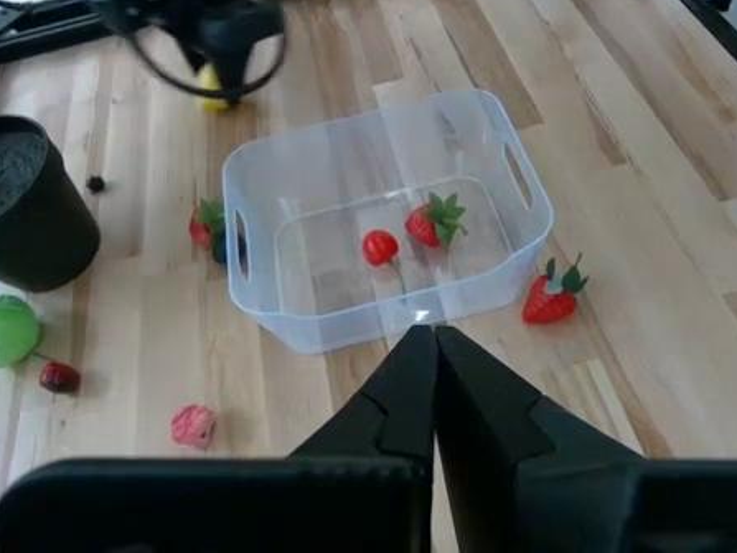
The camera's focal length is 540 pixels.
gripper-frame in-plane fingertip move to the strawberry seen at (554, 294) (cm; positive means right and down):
[+9.4, +8.4]
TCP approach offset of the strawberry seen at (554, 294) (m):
0.224
